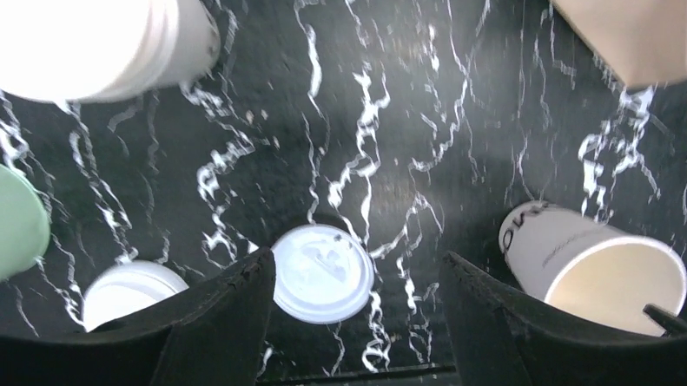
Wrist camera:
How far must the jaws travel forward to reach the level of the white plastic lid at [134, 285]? That'd be 67 mm.
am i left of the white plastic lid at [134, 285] no
